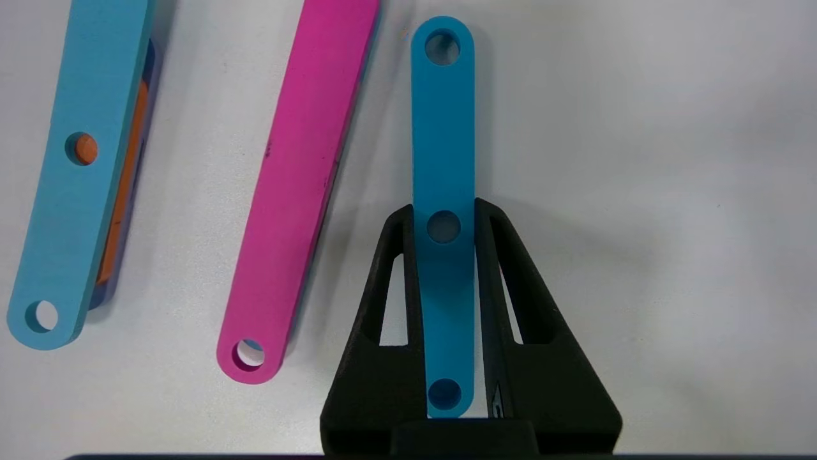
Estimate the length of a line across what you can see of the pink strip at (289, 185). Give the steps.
Actual span ≈ 2.0 cm
Edges: (258, 177), (329, 196)
Span in pixels = √((329 - 258)² + (196 - 177)²) = 73 px
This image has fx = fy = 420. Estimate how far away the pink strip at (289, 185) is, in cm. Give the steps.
Depth = focal length · actual span / span in pixels = 420 · 2.0 / 73 = 11.5 cm
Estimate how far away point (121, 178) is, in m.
0.123
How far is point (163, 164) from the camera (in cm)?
12.8
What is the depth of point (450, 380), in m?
0.128
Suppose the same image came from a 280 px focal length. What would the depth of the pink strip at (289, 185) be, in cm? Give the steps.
Depth = focal length · actual span / span in pixels = 280 · 2.0 / 73 = 7.7 cm
